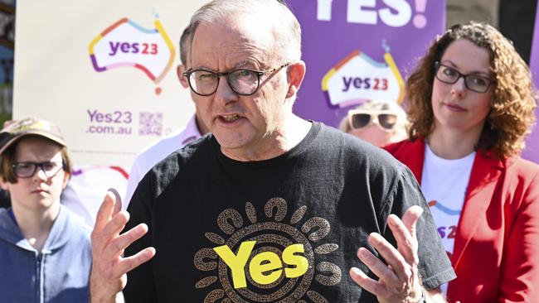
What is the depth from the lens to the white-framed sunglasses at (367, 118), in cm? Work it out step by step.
Edges: (347, 119), (397, 120)
True span across the view ≈ 28.2 cm
Apparent span = √((397 − 347)² + (120 − 119)²) = 50 px
Focal length ≈ 730 px
Distance = focal length × true span ÷ apparent span = 730 × 28.2 ÷ 50 = 411.7 cm
